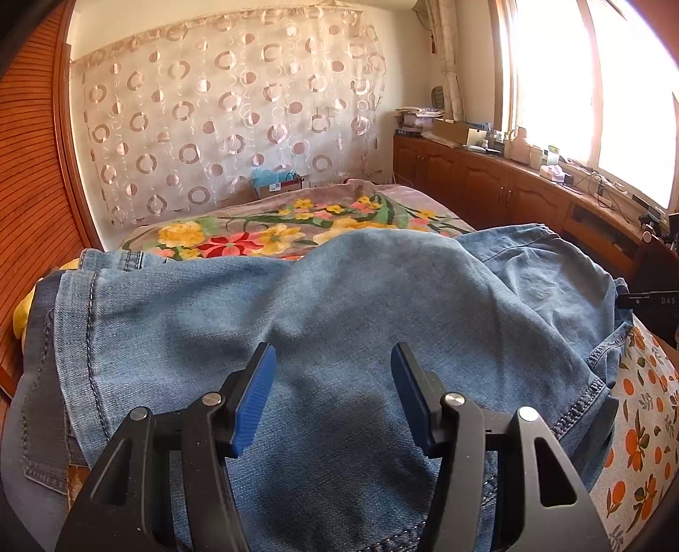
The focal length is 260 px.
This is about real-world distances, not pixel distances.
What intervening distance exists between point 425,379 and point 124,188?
2.03m

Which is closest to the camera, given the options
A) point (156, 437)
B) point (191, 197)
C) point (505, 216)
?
point (156, 437)

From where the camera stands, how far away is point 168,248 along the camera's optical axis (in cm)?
78.5

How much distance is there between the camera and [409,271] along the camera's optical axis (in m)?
0.17

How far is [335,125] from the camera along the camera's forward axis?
1.63 metres

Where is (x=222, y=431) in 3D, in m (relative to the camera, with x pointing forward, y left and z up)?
(0.064, 0.033, -0.043)

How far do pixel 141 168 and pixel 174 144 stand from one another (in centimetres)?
28.4

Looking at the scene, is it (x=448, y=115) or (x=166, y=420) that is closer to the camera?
(x=166, y=420)

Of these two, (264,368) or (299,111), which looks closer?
(264,368)

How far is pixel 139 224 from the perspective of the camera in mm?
1469

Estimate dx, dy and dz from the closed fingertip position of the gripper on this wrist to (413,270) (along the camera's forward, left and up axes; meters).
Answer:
(0.042, -0.054, 0.045)

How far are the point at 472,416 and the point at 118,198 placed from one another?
2081mm

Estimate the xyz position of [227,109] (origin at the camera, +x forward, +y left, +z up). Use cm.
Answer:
(131.8, 69.1, 114.5)

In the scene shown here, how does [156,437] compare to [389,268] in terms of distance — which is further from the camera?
[389,268]

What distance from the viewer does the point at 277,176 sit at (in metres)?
1.65

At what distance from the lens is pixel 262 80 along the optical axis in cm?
128.6

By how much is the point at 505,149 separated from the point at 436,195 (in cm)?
60.6

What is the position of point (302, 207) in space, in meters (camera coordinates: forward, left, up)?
(1.057, 0.130, 0.327)

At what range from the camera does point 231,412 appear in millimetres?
69

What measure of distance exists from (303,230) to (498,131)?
1.52 meters

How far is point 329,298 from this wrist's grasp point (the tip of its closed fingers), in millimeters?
39

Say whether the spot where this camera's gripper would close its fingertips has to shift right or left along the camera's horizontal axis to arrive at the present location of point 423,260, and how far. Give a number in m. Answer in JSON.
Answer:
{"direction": "right", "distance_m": 0.063}

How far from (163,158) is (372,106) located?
1.53 metres

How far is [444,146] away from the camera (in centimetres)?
143.7

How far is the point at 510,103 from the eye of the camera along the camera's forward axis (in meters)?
1.16

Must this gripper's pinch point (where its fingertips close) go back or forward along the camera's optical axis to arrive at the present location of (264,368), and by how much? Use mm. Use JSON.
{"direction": "back", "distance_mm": 32}

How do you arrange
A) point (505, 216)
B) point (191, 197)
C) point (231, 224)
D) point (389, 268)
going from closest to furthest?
point (389, 268), point (231, 224), point (505, 216), point (191, 197)
